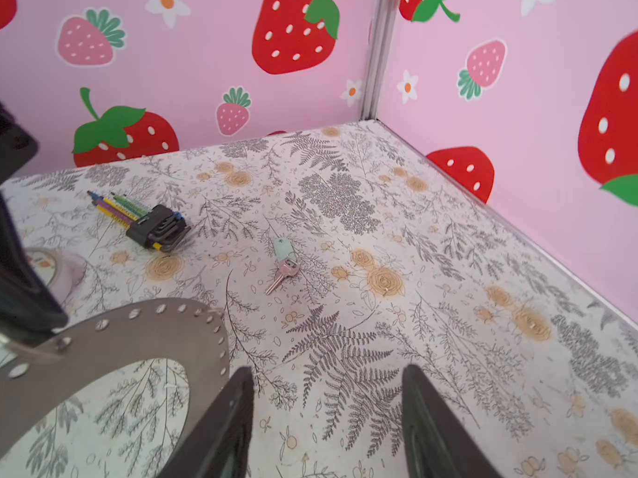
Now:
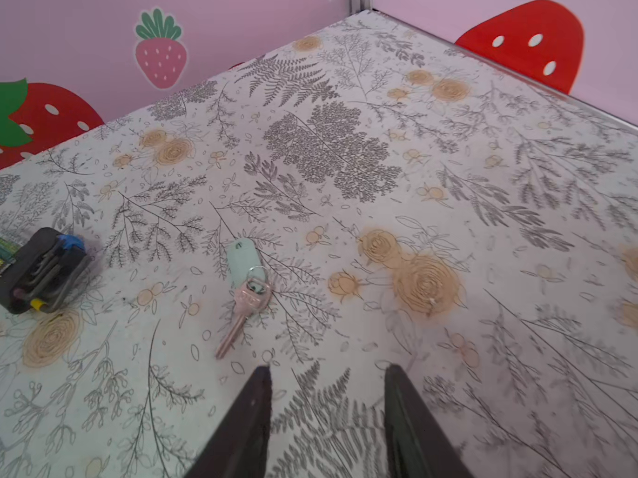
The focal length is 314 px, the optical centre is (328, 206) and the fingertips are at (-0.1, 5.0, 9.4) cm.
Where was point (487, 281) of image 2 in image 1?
[417, 286]
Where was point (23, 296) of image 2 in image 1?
[154, 238]
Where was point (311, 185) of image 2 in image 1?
[326, 218]
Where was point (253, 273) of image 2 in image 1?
[289, 257]
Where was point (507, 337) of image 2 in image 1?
[422, 312]
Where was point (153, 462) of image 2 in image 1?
[230, 333]
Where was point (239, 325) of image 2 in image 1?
[280, 281]
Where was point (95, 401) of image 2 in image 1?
[194, 301]
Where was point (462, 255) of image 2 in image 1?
[406, 271]
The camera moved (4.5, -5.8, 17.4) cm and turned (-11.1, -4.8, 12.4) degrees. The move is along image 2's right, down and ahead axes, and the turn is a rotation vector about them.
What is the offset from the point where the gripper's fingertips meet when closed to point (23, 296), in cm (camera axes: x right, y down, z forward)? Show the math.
In image 1: (154, 238)
Lens distortion: small
Without the rotation = (154, 238) rotated by (11.1, 4.8, -12.4) degrees = (192, 209)
Parallax in x = 192 - 23 = 169 px
Pixels from centre = 192 - 328 = -136 px
Depth = (focal length * move right - pixels from centre * move ahead) / parallax = (314 * 4.5 - (-136) * 17.4) / 169 = (1413 - (-2366.4)) / 169 = 3779.4 / 169 = 22.4 cm
Right of the camera ~ -21.8 cm
Down from the camera ~ 6.1 cm
Offset = (right, down, depth) - fingertips = (-21.8, 6.1, 22.4) - (-0.1, 5.0, 9.4) = (-21.7, 1.1, 13.0) cm
Between the fingers? no
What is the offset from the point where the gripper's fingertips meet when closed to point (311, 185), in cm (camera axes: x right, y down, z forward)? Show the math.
In image 1: (326, 218)
Lens distortion: small
Without the rotation = (326, 218) rotated by (11.1, 4.8, -12.4) degrees = (348, 154)
Parallax in x = 348 - 311 = 37 px
Pixels from centre = 348 - 328 = 20 px
Depth = (focal length * move right - pixels from centre * move ahead) / parallax = (314 * 4.5 - 20 * 17.4) / 37 = (1413 - 348) / 37 = 1065 / 37 = 28.8 cm
Right of the camera ~ -1.5 cm
Down from the camera ~ -1.7 cm
Offset = (right, down, depth) - fingertips = (-1.5, -1.7, 28.8) - (-0.1, 5.0, 9.4) = (-1.4, -6.7, 19.4) cm
Between the fingers? no
